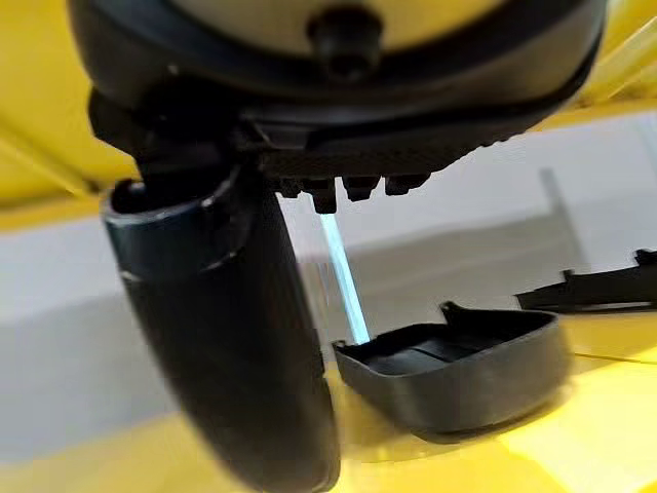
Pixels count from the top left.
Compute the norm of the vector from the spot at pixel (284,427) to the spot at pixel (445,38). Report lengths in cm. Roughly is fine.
7
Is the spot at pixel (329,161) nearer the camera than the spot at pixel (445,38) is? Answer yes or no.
No
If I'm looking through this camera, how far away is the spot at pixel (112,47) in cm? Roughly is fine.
5
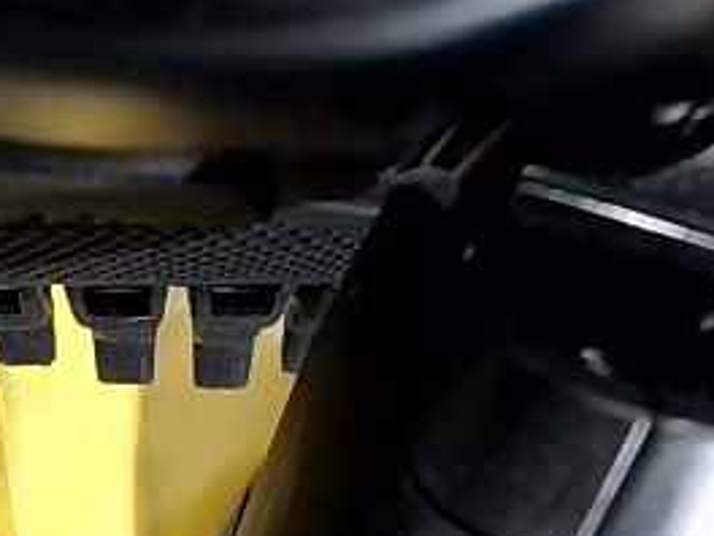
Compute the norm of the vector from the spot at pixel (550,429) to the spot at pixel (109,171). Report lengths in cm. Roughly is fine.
3
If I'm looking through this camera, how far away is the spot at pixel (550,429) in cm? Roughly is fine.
5
